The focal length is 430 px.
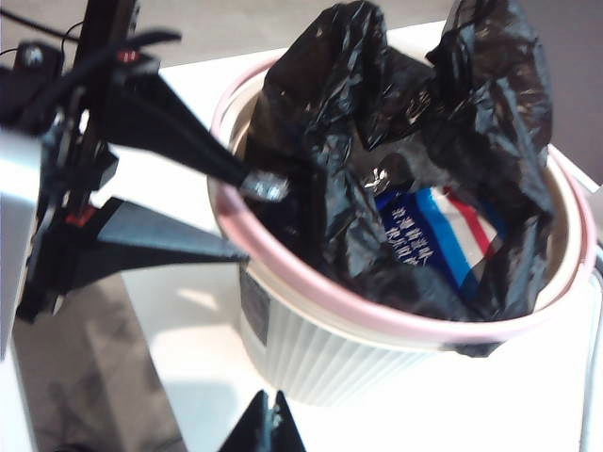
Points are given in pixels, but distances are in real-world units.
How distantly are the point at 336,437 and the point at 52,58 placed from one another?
0.396m

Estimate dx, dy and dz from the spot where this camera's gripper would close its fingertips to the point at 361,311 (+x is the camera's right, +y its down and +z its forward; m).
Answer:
(0.035, 0.004, 0.110)

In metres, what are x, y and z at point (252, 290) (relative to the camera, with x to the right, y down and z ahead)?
(-0.038, 0.046, 0.301)

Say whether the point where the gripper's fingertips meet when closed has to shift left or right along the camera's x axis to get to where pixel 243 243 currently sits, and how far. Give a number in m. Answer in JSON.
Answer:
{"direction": "left", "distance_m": 0.024}

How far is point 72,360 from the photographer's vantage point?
1.143 meters

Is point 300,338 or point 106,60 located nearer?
point 106,60

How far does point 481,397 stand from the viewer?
18.62 inches

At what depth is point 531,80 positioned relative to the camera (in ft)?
0.892

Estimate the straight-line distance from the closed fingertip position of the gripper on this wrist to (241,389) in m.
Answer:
0.368

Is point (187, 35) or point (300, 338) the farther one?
point (187, 35)

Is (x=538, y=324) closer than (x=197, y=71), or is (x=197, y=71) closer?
(x=538, y=324)

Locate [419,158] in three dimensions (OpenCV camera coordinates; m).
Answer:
(0.072, -0.042, 0.274)

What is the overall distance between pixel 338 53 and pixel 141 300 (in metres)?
0.358

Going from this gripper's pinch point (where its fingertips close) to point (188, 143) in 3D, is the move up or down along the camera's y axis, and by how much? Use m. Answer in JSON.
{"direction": "up", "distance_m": 0.072}

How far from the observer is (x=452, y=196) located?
27.6 cm

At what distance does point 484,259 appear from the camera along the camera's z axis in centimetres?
24.8

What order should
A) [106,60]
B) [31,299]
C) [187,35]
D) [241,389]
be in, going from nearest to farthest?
[106,60] < [31,299] < [241,389] < [187,35]

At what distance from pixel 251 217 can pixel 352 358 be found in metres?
0.127

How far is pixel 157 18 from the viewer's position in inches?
86.27

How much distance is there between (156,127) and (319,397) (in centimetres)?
30.9

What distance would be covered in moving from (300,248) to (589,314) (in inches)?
19.94

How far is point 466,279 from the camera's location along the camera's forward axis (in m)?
0.247

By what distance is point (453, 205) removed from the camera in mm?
273

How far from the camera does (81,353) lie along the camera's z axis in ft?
3.790

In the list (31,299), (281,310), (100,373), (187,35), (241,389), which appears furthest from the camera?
(187,35)

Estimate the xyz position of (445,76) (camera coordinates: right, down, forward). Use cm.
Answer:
(8.3, -8.9, 25.9)

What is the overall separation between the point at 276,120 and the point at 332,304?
0.111m
